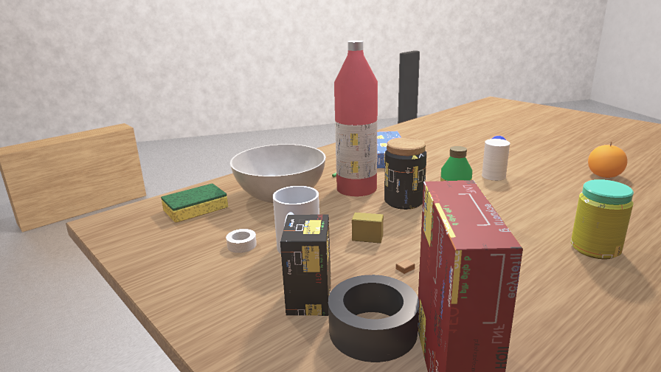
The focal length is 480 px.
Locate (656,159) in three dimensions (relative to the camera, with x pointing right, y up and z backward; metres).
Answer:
(0.788, 0.063, -1.171)

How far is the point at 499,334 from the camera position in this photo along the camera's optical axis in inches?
17.54

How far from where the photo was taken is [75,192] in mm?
2473

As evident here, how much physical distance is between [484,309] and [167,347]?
405 millimetres

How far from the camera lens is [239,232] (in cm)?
85.0

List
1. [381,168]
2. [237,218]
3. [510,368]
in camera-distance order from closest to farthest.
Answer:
1. [510,368]
2. [237,218]
3. [381,168]

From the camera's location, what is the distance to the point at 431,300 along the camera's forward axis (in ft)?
1.724

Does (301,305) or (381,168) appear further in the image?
(381,168)

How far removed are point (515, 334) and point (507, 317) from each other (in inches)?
7.95

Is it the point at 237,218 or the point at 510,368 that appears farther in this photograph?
the point at 237,218

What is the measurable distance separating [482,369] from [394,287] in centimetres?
18.7

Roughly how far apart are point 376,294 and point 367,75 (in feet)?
1.512

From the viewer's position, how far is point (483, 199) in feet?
1.646

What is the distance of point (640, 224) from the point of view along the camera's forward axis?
0.873 metres

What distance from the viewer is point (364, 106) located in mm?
949

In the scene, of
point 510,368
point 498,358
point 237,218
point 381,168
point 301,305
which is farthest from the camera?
point 381,168

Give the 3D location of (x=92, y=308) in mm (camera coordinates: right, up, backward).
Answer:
(-875, -452, -1779)

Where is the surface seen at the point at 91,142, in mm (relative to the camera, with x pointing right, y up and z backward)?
(-1216, 223, -2456)

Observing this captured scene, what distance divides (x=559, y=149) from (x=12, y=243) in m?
2.335

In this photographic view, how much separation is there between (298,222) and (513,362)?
0.318m

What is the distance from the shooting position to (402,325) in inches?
22.23

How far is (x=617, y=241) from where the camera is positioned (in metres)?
0.751

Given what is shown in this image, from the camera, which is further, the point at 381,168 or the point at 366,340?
the point at 381,168
